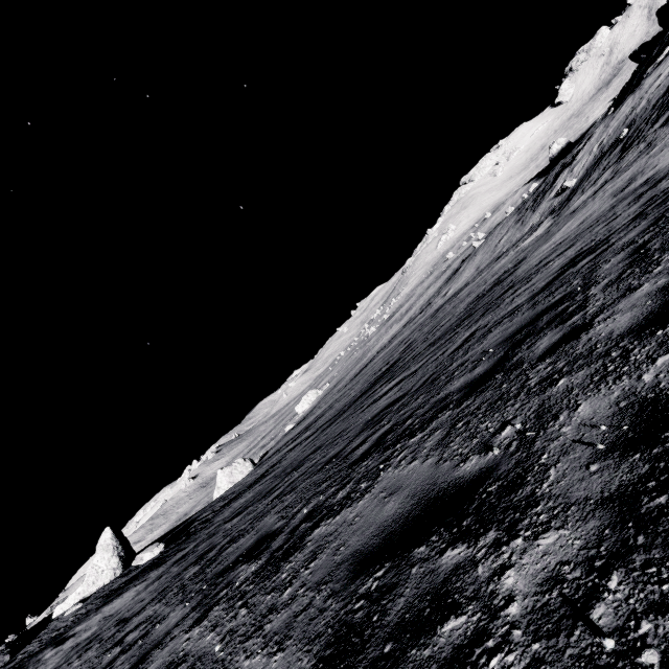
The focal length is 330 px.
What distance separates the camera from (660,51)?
109ft

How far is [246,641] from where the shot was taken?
273 cm

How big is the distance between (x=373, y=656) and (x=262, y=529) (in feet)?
16.5

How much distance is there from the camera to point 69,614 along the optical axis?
13.9m

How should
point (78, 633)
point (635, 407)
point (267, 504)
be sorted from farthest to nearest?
1. point (78, 633)
2. point (267, 504)
3. point (635, 407)

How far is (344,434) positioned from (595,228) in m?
9.58

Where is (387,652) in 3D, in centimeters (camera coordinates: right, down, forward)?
(25, 150, 158)

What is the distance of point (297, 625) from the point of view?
237cm

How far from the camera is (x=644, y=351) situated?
2170 mm

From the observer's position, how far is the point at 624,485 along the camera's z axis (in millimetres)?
1426

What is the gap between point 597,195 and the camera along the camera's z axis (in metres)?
14.9

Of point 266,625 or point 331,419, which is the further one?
point 331,419

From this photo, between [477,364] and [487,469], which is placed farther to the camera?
[477,364]

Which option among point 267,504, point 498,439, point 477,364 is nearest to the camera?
point 498,439

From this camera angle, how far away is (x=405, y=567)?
2.04m

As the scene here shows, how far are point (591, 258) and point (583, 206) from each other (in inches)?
475

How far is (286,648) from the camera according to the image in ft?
7.26

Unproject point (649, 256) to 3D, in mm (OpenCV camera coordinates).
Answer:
(3673, -908, 3898)

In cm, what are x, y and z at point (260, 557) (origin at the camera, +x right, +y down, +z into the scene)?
(-100, 302, 452)

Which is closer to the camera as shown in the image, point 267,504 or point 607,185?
point 267,504

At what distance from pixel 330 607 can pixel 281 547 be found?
228cm

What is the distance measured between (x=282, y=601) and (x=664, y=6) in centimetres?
7147

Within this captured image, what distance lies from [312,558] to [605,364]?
302cm
